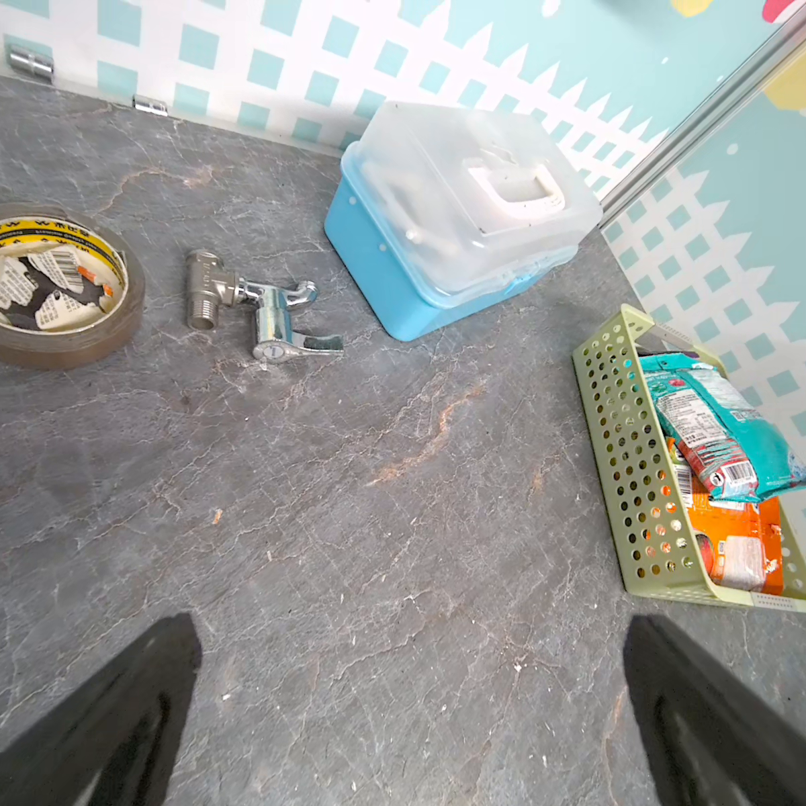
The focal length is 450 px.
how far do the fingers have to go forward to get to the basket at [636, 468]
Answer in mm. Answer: ~305 mm.
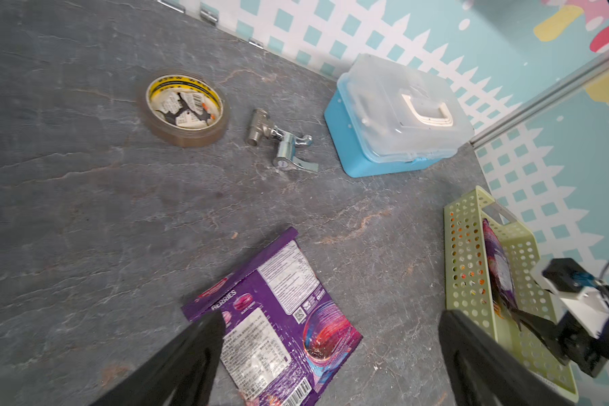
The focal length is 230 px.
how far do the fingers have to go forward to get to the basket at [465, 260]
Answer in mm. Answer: ~255 mm.
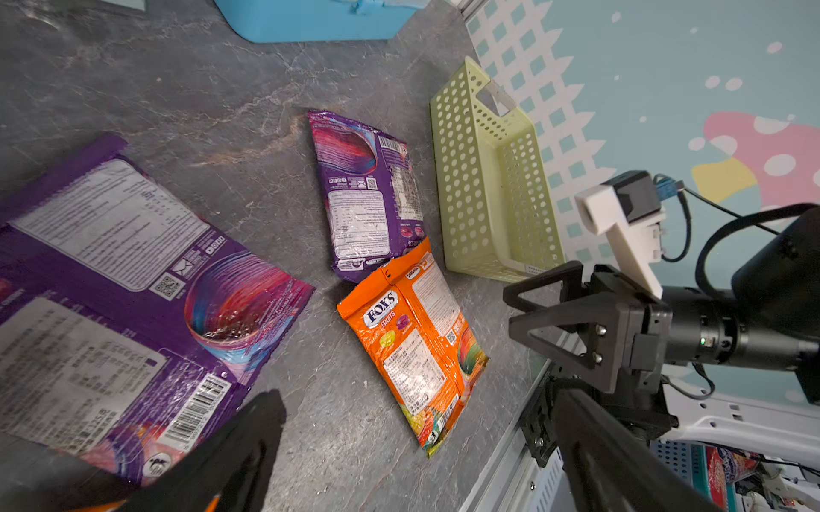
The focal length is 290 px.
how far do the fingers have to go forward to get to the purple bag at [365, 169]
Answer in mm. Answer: ~238 mm.
